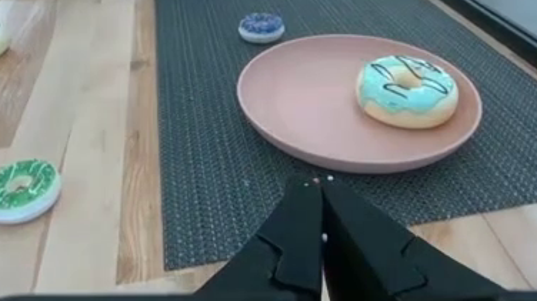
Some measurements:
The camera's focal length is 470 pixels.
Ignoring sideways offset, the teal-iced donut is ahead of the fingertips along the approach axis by 25.1 cm.
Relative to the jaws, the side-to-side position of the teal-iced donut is 9.3 cm right.
